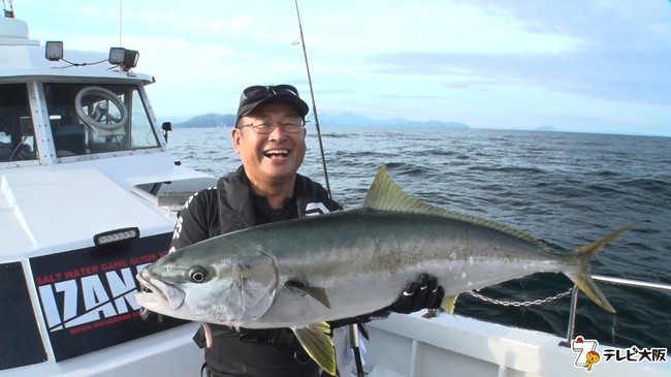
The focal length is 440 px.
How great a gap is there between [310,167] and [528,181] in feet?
38.2

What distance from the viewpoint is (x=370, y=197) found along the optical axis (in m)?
2.71

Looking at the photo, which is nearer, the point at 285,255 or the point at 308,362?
the point at 285,255

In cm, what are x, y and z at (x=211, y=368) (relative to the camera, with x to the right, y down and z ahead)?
(-83, 119, 291)

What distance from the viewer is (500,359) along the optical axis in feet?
14.3

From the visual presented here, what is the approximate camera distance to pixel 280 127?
2.85 metres

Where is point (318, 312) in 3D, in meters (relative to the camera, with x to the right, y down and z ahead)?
(-0.09, 0.66, 2.35)

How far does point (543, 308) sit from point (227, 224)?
23.4ft

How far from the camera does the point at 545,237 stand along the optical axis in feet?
38.1

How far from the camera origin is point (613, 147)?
208 feet

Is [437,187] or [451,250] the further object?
[437,187]

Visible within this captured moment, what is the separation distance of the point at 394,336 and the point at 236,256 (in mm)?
3383

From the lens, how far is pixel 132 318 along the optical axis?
11.9 feet

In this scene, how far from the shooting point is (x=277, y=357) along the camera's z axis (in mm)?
2799

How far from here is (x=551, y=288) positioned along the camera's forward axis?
875 centimetres

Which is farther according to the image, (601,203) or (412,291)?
(601,203)

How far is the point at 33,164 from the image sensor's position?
557 cm

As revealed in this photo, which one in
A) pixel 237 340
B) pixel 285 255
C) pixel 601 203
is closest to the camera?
pixel 285 255

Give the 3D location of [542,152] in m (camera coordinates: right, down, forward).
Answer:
(20.30, -3.54, 42.94)

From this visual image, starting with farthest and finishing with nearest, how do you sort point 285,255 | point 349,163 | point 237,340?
1. point 349,163
2. point 237,340
3. point 285,255

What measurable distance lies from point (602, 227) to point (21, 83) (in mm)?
14095

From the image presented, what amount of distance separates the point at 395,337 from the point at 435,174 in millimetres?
19126

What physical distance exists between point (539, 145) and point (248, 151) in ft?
202
